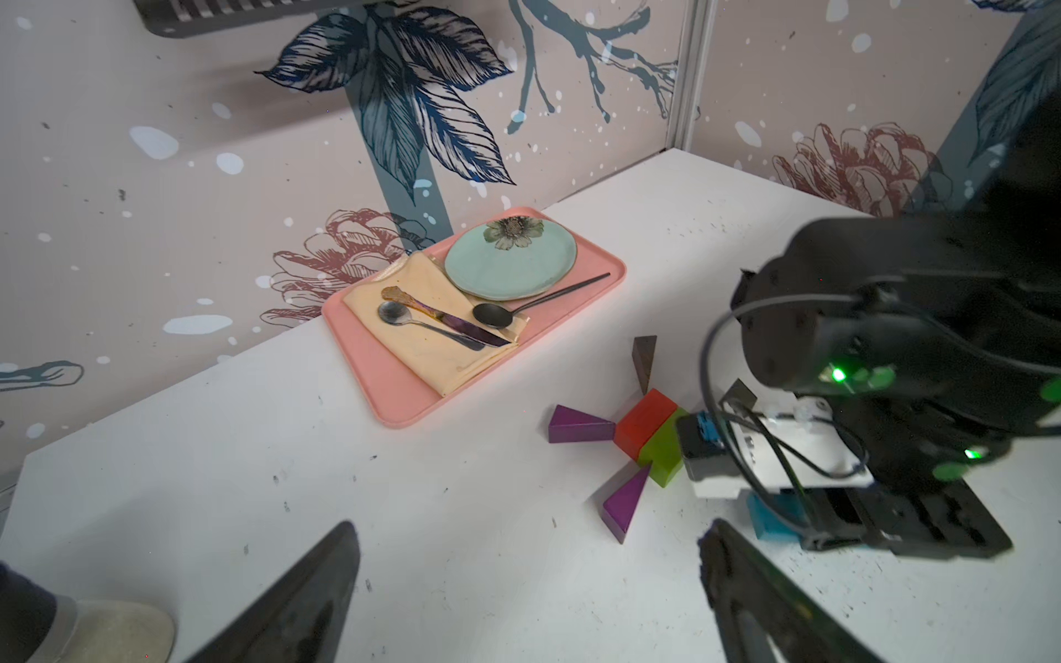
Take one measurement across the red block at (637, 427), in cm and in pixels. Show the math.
Real size ~ 6.4 cm
Opposite edges: (621, 448), (664, 395)
Size in the image = sqrt((664 - 621)**2 + (448 - 395)**2) = 68 px
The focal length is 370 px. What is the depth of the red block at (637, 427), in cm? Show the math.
Distance from the camera = focal length * real size / size in the image = 370 * 6.4 / 68 = 34.8 cm
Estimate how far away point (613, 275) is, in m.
0.539
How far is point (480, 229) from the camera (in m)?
0.617
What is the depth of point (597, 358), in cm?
44.4
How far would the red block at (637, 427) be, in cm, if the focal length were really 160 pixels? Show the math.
Distance from the camera = focal length * real size / size in the image = 160 * 6.4 / 68 = 15.1 cm
